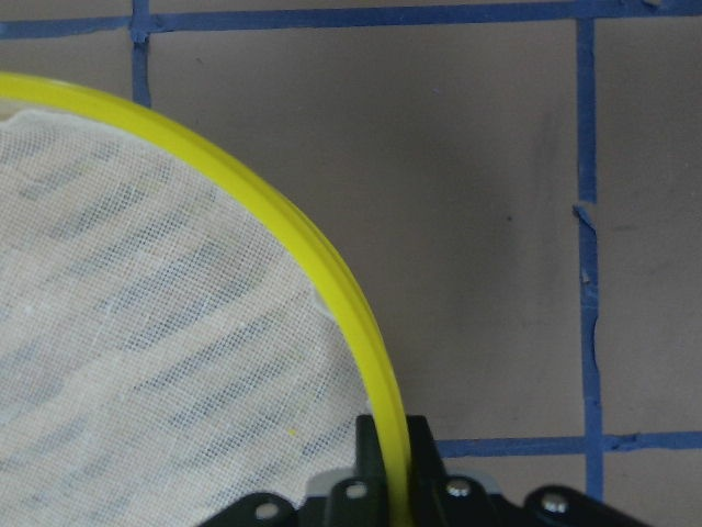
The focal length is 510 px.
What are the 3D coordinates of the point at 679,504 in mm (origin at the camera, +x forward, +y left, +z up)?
(284, -183, -135)

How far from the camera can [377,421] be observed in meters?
0.13

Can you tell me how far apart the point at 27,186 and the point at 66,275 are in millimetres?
29

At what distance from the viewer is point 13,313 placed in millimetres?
161

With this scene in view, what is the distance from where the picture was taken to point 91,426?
0.16 m

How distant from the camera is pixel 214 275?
155mm

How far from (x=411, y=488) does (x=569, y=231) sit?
0.637 feet

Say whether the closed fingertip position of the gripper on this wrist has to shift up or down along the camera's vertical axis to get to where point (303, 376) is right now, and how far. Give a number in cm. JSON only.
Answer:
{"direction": "up", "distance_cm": 2.4}

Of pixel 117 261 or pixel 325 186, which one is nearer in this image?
pixel 117 261

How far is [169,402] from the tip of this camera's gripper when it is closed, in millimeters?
71

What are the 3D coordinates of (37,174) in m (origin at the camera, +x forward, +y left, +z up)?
(0.151, 0.094, 0.027)

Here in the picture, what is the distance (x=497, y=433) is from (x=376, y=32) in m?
0.23

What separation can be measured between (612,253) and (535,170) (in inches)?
2.43

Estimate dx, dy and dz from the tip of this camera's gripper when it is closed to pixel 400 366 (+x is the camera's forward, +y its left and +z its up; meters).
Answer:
(0.121, -0.014, 0.001)

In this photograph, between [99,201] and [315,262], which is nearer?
[315,262]

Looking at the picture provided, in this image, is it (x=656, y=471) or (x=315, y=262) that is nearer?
(x=315, y=262)

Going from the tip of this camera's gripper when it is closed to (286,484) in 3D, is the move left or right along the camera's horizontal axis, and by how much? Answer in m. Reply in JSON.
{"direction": "left", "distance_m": 0.032}

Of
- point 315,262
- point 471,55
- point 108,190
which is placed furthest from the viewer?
point 471,55

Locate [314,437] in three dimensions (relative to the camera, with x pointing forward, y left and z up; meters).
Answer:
(0.155, 0.012, -0.053)

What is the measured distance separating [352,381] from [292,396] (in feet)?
0.06

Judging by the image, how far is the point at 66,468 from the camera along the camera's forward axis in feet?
0.54

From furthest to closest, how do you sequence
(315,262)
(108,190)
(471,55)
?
1. (471,55)
2. (108,190)
3. (315,262)

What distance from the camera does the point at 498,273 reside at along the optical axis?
0.28m

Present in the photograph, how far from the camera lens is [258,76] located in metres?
0.28

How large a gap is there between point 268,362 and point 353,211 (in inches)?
5.43

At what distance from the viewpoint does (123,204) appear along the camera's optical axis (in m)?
0.15

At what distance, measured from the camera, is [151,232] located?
154 millimetres
